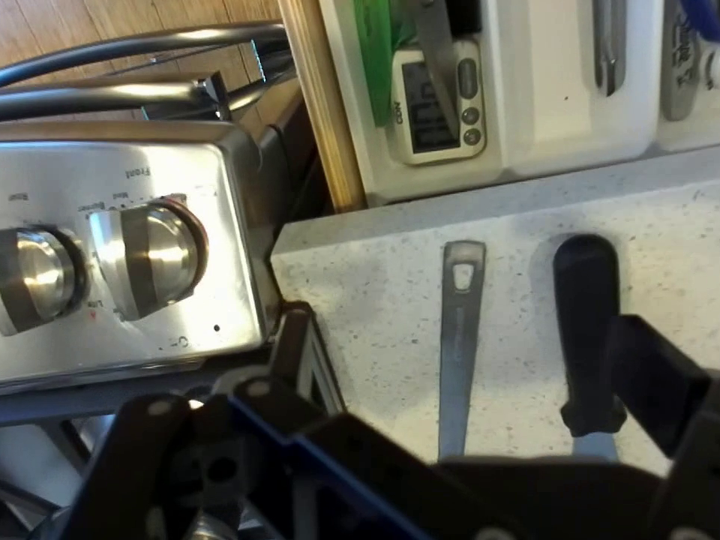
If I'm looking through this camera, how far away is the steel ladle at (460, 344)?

approx. 0.305 m

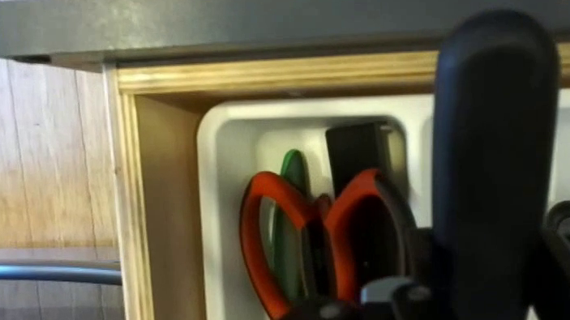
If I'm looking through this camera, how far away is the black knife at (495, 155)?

approx. 0.136 m

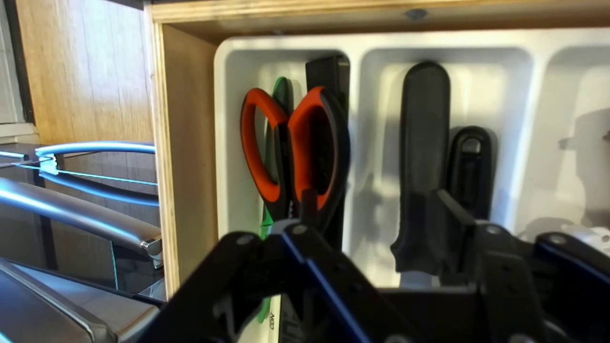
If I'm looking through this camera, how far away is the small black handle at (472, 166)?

approx. 0.205 m

